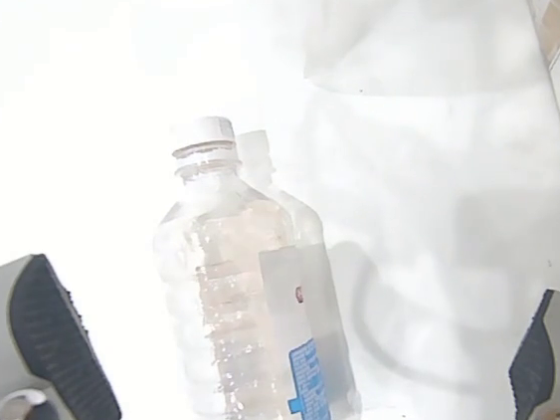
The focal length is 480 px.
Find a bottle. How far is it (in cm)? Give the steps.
Position in the image: (229, 265)
Edge pixels: (175, 330), (304, 302)
Size in the image = √((304 - 175)² + (330 - 302)²) = 132 px
True size ≈ 5.2 cm
Depth = focal length · true size / size in the image = 480 · 5.2 / 132 = 18.9 cm
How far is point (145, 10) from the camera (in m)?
0.267
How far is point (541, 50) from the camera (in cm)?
21.6
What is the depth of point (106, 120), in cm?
28.1
